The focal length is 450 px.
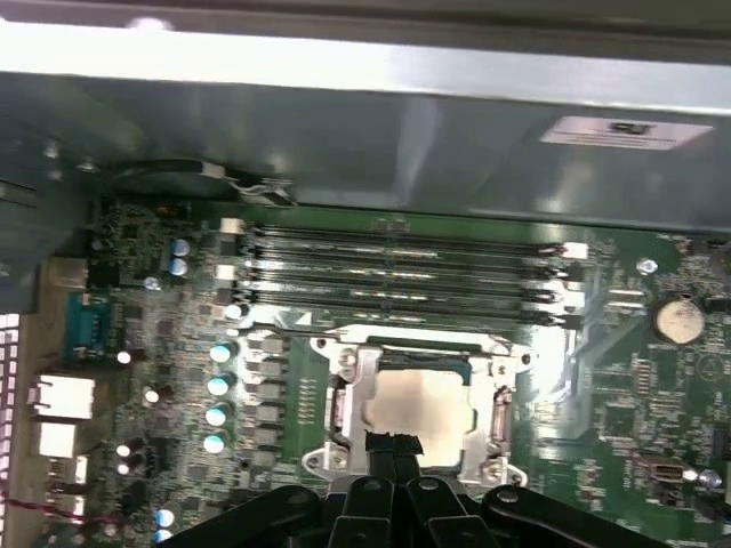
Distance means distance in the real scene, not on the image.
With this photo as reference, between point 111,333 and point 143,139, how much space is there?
11.6 centimetres

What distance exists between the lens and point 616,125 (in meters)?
0.09

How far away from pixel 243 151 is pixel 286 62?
9.0 centimetres

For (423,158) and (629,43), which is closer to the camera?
(629,43)

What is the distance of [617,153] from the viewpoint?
112 millimetres

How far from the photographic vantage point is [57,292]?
7.72 inches

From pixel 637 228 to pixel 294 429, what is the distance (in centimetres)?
18.5

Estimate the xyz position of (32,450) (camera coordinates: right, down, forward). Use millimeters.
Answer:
(-139, 71, 187)

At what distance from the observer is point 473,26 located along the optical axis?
6.1 cm

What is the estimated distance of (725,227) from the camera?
0.19 meters

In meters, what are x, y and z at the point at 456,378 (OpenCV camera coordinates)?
(0.041, 0.044, 0.203)

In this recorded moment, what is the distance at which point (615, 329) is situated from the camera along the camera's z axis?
0.21m

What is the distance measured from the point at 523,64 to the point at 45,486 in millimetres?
244

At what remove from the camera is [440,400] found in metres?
0.20

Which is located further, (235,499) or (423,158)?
(235,499)

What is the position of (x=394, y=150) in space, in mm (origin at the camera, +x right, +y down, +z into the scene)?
(9, -37, 127)

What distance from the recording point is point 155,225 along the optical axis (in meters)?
0.22

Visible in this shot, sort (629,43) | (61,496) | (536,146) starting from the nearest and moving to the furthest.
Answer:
(629,43)
(536,146)
(61,496)

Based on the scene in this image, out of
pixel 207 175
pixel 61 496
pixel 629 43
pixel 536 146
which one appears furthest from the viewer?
pixel 61 496

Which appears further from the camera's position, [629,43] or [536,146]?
[536,146]

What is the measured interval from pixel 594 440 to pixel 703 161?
0.469ft

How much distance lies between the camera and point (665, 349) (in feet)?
0.68

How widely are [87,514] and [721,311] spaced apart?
30.3cm
